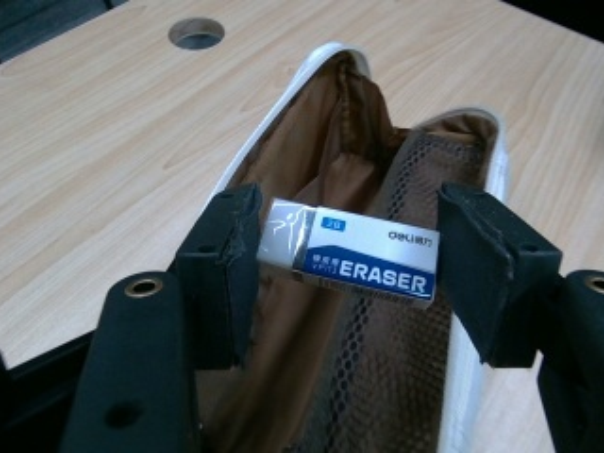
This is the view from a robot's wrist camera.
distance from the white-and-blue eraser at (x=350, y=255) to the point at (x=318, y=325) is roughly 14.2 cm
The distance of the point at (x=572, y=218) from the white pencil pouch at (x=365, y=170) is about 14.9 cm.
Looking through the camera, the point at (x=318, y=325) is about 22.9 cm away.
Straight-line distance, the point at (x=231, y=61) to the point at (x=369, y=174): 16.7 cm.
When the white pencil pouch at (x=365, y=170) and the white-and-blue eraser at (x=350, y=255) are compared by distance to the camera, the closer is the white-and-blue eraser.
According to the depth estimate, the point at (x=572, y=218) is 27.6 cm from the camera.
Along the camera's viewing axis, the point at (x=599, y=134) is 32.1 cm out.
